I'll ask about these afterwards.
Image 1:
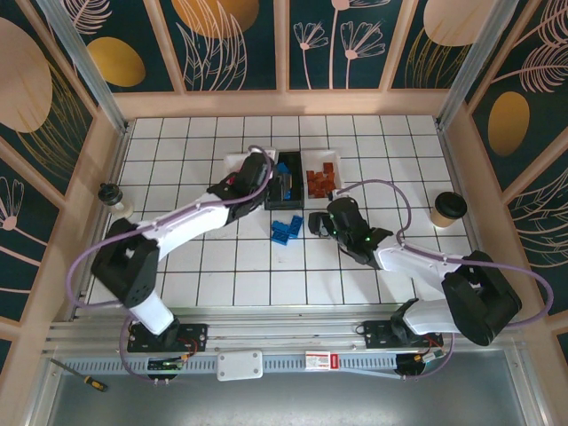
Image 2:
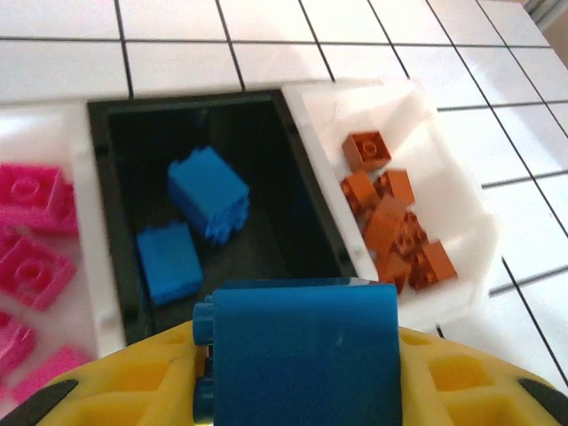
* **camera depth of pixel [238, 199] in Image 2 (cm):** 20.9
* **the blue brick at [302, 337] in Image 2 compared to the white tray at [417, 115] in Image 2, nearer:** blue brick
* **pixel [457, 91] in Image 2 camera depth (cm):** 41.6
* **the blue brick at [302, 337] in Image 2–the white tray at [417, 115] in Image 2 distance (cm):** 25.2
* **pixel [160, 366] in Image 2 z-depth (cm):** 7.0
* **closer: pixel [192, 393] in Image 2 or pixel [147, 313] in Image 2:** pixel [192, 393] in Image 2
